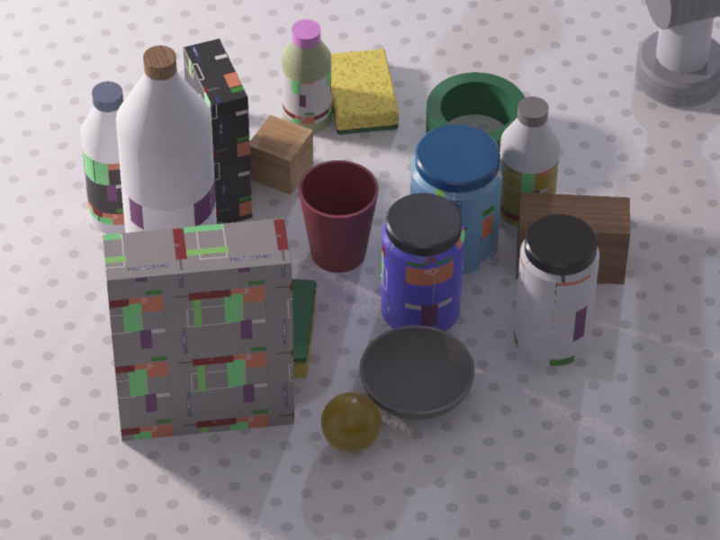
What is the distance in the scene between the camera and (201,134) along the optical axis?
7.935 ft

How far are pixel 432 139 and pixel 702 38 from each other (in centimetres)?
35.4

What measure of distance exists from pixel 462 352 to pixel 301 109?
14.16 inches

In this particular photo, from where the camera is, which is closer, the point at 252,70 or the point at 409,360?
the point at 409,360

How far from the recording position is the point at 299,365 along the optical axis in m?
2.51

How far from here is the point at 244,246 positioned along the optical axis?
7.668ft

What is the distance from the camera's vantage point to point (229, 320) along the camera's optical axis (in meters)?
2.37

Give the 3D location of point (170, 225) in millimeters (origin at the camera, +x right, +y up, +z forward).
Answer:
(-178, 42, 2479)

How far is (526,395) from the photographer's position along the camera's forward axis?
251.8 centimetres

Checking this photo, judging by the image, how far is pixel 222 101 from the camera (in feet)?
8.33

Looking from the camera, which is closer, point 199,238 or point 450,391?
point 199,238

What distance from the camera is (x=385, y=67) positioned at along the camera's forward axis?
278.5cm

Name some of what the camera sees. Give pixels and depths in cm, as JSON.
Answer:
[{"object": "sponge", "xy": [363, 93], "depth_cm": 275.8}, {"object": "cup", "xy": [338, 212], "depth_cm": 263.7}]

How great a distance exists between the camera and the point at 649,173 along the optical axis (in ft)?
8.92

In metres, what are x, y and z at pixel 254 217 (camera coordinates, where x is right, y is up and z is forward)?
(-0.107, 0.053, 2.672)

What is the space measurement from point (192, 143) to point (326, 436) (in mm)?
299

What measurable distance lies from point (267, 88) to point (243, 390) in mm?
467
